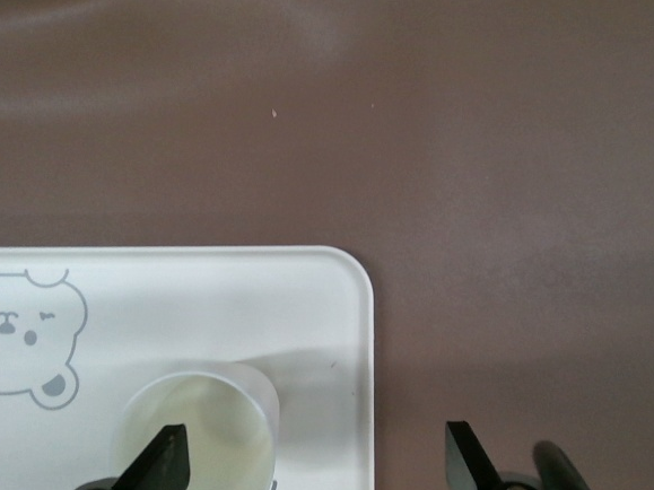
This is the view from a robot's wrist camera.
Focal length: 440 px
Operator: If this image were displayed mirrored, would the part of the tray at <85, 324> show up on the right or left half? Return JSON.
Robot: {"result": "right"}
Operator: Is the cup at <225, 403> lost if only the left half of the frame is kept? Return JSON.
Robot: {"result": "no"}
